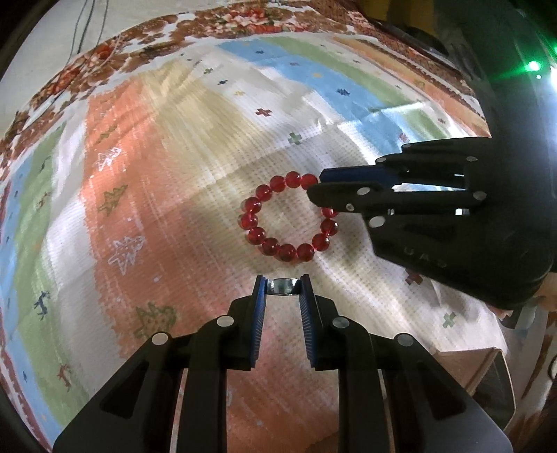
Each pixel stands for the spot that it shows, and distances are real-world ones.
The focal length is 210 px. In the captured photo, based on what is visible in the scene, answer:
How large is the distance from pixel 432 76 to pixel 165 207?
821 millimetres

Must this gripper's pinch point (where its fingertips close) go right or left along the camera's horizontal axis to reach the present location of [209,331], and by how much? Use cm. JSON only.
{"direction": "left", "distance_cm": 2.7}

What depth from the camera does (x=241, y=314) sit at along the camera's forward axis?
3.41 inches

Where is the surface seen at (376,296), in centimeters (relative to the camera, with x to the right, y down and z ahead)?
(7.3, 5.2, 15.0)

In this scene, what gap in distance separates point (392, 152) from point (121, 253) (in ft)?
0.981

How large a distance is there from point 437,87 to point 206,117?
648 millimetres

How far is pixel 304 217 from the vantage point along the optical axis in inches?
6.76

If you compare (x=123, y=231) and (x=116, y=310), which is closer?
(x=116, y=310)

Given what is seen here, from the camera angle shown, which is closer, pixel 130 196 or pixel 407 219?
pixel 407 219

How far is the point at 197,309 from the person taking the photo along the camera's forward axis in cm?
13.5

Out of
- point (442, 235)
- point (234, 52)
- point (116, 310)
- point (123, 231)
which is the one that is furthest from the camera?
point (234, 52)

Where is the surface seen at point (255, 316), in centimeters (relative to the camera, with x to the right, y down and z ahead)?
(-1.2, 3.6, 8.5)

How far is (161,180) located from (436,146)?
0.743 ft

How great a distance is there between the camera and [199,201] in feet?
0.560

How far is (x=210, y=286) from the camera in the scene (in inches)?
5.65

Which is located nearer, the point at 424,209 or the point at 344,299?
the point at 424,209

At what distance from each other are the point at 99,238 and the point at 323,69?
41.7 centimetres

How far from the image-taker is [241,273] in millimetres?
149

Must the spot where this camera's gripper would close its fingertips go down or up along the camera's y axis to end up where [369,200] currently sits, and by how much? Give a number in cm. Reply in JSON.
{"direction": "up", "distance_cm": 5.0}

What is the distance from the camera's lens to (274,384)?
11.7cm

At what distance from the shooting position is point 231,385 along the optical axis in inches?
4.48

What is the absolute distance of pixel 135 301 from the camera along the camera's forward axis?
13.0cm

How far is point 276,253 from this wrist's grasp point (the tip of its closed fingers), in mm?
32

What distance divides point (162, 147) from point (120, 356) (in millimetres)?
208

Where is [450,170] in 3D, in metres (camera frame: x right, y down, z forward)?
(0.101, -0.036, 0.096)

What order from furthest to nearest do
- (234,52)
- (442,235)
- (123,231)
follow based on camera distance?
(234,52) → (123,231) → (442,235)

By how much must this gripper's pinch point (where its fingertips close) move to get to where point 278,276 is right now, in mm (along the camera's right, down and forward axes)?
(-2, -1, 21)
